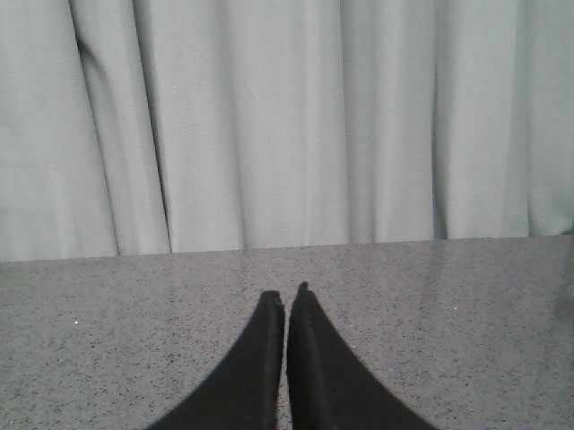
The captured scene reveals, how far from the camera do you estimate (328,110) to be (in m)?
0.599

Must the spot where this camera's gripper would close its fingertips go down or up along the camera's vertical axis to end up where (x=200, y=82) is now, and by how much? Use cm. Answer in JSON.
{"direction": "up", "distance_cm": 18.3}

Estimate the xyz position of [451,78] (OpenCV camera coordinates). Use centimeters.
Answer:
(23.3, -16.9, 63.3)

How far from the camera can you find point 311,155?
24.21 inches

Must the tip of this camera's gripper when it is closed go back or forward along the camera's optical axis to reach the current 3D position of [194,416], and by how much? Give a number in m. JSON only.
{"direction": "back", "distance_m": 0.053}

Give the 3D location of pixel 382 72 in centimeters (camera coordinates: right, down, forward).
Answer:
(12.9, -17.0, 60.4)

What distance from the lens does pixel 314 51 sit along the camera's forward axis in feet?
1.899

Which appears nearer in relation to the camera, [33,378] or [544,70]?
[33,378]

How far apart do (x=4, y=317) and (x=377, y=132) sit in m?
0.508

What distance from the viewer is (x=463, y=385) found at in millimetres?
371

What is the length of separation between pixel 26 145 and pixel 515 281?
655mm

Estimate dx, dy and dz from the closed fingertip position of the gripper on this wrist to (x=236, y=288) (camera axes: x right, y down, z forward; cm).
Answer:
(-6.2, 7.8, 42.2)

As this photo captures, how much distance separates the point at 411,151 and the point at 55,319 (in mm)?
496

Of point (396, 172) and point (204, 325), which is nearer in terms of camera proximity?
point (204, 325)

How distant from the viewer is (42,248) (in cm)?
63.0

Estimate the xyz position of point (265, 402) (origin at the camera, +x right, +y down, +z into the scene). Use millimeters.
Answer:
(-3, 31, 67)

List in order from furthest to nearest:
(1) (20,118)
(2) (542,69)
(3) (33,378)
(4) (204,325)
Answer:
(2) (542,69) > (1) (20,118) > (4) (204,325) > (3) (33,378)

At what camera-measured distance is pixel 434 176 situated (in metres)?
0.685

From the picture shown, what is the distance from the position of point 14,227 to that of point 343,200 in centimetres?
46.5

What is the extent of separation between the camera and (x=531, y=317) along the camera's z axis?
47.3cm

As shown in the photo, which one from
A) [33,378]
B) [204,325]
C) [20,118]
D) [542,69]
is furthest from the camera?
[542,69]

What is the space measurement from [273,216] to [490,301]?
1.008 ft

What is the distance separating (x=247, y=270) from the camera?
1.917 feet

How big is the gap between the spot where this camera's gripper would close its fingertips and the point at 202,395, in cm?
4.9

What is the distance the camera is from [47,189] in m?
0.608

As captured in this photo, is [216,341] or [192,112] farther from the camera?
[192,112]

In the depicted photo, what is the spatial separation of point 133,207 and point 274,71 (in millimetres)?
274
